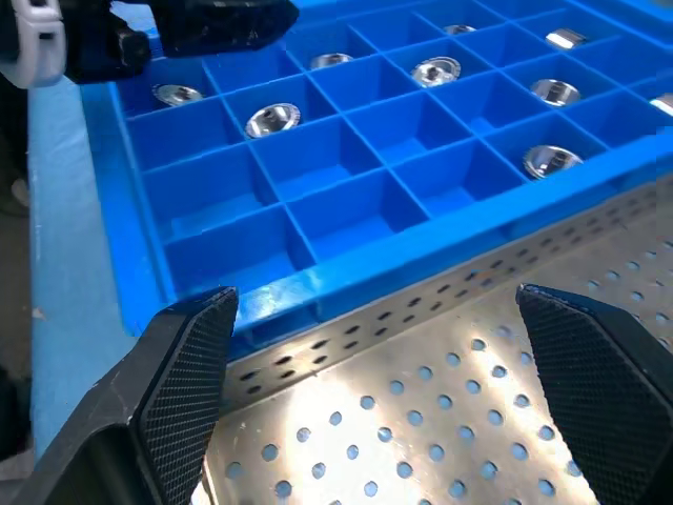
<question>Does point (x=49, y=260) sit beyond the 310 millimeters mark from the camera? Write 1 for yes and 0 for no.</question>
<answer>0</answer>
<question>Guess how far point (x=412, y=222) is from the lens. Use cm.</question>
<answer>21.2</answer>
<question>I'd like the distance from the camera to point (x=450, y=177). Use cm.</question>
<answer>24.1</answer>
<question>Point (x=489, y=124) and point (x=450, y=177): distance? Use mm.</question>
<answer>73</answer>
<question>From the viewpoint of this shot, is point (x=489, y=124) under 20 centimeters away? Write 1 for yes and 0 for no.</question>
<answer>0</answer>
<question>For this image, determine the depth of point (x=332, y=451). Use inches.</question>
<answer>6.9</answer>
